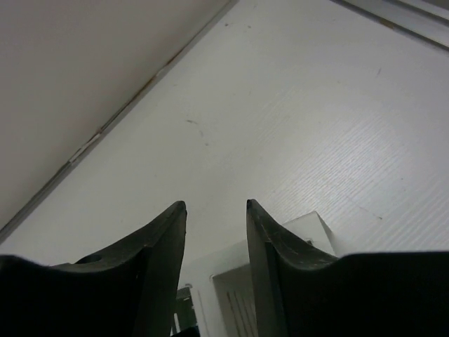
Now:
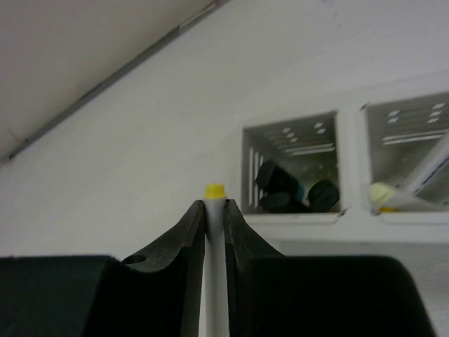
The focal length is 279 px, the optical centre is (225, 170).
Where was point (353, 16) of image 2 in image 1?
[217, 133]
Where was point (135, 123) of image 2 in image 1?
hidden
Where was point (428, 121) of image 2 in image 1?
hidden
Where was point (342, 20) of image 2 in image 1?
[209, 137]
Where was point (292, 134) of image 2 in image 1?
hidden
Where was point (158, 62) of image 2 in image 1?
[54, 202]
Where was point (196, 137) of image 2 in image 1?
hidden
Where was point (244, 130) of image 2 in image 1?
hidden
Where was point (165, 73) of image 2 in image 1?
[63, 213]
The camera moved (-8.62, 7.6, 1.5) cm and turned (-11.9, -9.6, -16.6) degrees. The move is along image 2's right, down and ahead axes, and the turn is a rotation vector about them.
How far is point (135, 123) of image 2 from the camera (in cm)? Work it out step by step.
Same point in image 1: hidden, so can't triangulate
Estimated depth ≈ 50.6 cm
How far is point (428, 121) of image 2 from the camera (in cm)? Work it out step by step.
Same point in image 1: hidden, so can't triangulate
Estimated depth ≈ 20.1 cm
